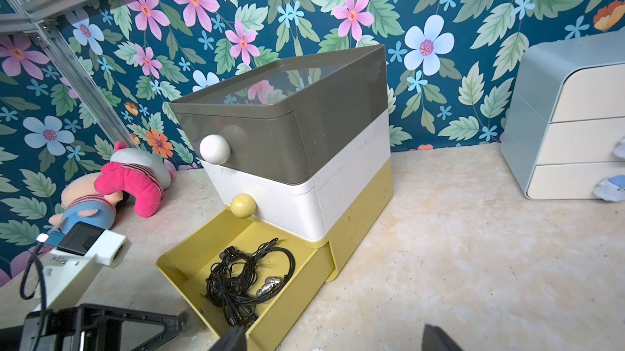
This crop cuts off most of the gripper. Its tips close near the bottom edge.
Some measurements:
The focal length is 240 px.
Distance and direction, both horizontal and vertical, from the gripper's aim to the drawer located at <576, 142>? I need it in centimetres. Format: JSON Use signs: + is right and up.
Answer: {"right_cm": 30.1, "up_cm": 2.3}
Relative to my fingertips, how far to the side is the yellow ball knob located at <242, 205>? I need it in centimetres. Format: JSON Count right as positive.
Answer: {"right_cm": -10.2}
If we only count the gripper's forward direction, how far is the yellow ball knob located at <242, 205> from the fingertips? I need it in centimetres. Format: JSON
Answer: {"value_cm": 18.6}
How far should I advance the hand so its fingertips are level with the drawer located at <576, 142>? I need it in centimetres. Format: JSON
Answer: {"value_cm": 23.1}
